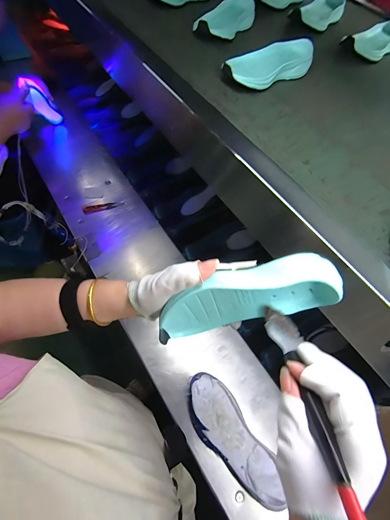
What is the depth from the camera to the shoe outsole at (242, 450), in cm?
52.9
